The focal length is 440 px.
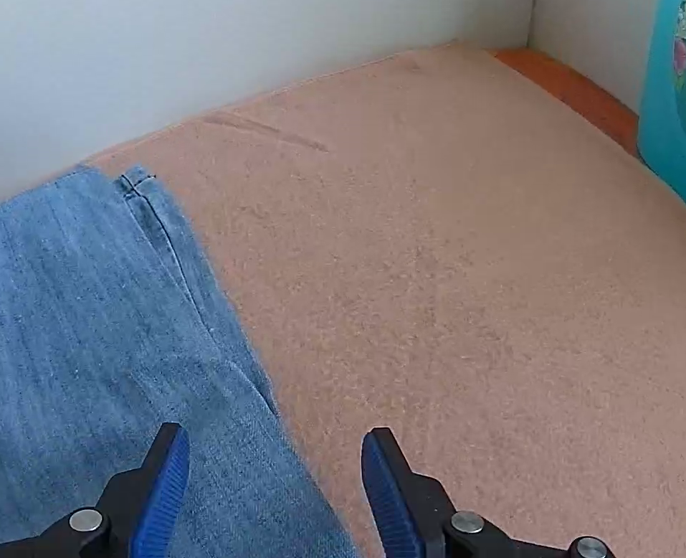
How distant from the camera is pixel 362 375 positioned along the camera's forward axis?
153 millimetres

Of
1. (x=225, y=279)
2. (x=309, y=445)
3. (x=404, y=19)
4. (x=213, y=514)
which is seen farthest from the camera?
(x=404, y=19)

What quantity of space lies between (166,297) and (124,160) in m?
0.133

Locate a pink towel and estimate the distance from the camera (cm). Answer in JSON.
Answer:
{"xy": [483, 301], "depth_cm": 17.0}

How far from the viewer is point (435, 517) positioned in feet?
0.256

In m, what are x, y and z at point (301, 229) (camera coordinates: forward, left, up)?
(0.196, 0.018, 0.022)

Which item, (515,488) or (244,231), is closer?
(515,488)

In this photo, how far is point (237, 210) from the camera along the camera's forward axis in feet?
0.680

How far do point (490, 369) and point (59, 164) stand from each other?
28.4 cm

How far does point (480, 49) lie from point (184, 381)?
341mm

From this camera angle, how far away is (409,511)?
0.080 meters

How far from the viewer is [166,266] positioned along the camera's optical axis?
17.4 cm

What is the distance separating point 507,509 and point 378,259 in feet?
0.356

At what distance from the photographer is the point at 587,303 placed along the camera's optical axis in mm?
167

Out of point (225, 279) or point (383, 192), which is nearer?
point (225, 279)

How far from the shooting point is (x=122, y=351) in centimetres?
14.7

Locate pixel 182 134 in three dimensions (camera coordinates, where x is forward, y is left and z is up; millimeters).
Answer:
(256, 97, 93)

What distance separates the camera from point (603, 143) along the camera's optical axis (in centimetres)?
24.4
